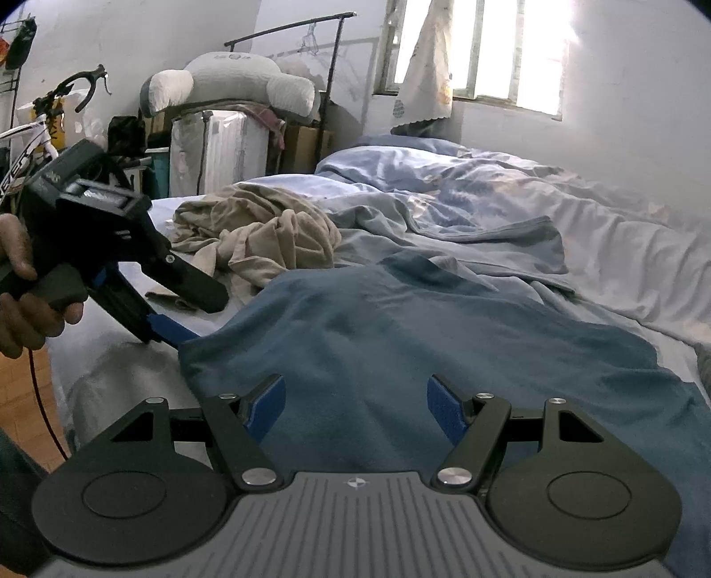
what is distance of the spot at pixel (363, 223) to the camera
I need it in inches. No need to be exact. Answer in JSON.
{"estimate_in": 22}
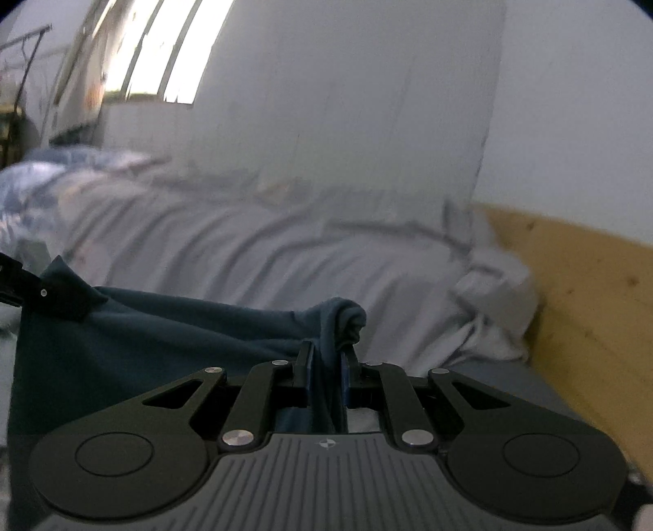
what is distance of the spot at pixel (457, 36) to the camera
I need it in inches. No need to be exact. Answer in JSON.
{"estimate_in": 34}
